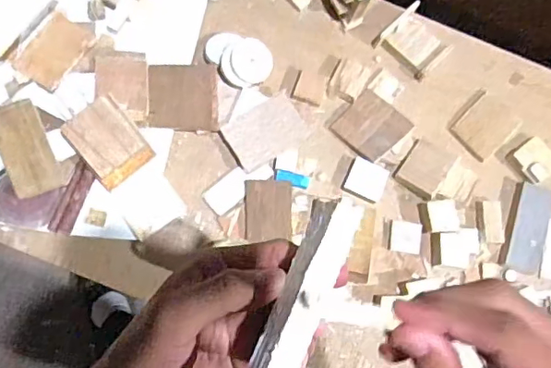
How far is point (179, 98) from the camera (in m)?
0.717
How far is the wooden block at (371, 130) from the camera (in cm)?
74.2
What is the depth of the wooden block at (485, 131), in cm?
76.0
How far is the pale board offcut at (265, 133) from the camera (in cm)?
72.0
